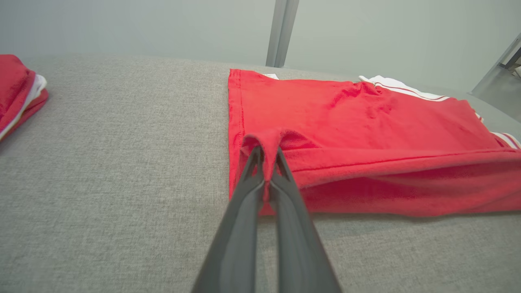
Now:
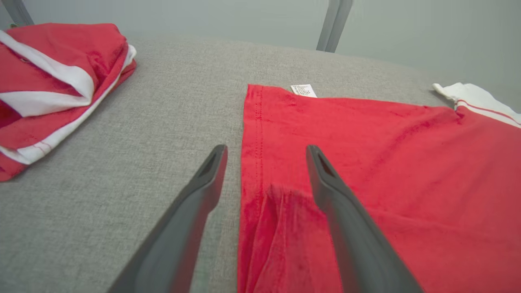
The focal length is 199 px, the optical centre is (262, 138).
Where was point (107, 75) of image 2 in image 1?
[4, 114]
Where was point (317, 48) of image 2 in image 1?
[266, 64]
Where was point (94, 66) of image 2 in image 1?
out of view
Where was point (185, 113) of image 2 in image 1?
[94, 151]
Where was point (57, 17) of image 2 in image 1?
out of view
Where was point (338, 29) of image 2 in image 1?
[284, 47]
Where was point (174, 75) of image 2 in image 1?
[90, 106]
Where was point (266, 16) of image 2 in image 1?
[212, 35]
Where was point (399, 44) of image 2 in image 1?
[340, 59]
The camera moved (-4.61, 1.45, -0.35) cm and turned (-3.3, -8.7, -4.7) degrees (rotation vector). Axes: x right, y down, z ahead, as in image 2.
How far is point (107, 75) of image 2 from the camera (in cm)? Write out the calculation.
Match in image 1: (4, 114)
Lens distortion: too large to triangulate
Depth ≈ 19.4 cm
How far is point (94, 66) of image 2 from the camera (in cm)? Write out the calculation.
Match in image 1: out of view, so can't triangulate
Depth ≈ 18.5 cm
